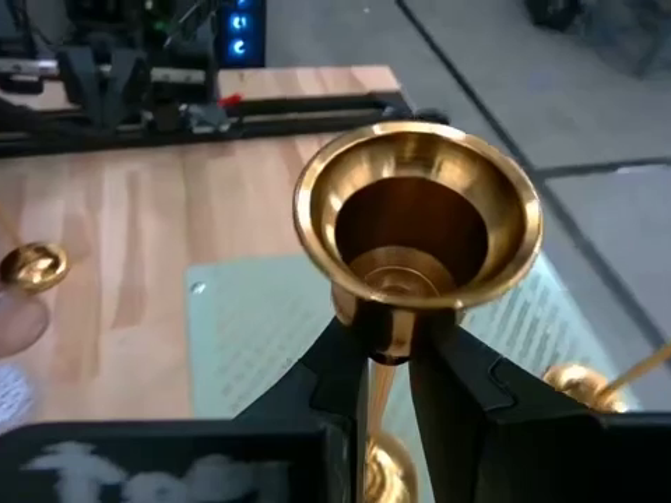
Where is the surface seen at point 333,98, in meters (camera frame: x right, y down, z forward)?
(-0.003, -0.256, 0.764)

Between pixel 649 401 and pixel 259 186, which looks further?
pixel 649 401

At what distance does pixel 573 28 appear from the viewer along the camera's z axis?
332.5 cm

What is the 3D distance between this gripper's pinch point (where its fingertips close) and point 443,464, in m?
0.035

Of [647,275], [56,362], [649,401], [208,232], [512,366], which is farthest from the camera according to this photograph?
[647,275]

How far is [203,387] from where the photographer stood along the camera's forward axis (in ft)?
1.019

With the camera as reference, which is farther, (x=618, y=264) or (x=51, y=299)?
(x=618, y=264)

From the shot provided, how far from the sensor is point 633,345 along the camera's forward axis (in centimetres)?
162.6

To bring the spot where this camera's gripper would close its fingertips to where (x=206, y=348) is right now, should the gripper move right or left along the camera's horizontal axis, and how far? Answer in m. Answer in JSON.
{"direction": "left", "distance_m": 0.107}

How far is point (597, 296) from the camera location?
1749 millimetres

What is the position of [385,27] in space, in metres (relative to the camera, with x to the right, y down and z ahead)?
(0.326, -1.467, 2.969)

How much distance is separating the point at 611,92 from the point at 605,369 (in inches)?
121.33

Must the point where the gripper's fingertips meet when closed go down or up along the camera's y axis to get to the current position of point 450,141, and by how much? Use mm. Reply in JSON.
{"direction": "up", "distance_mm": 42}

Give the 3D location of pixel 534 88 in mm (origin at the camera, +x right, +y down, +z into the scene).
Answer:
(1205, -985, 2707)

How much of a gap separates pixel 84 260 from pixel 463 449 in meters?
0.545

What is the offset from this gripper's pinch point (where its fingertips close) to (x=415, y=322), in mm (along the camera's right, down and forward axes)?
(0, -6, -25)

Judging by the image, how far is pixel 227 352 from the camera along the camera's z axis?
329 mm

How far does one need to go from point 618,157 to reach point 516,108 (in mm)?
601

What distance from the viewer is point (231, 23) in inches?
83.26

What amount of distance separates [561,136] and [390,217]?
268.7 cm

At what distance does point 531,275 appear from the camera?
1.352ft

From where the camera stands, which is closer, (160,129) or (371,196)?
(371,196)

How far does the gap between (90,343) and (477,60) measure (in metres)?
2.936

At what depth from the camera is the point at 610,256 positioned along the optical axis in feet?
6.215

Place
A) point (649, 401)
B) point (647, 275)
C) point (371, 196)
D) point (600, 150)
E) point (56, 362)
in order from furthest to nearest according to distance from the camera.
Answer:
point (600, 150), point (647, 275), point (649, 401), point (56, 362), point (371, 196)

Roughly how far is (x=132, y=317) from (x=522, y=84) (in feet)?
9.297

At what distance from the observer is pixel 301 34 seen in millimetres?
2765
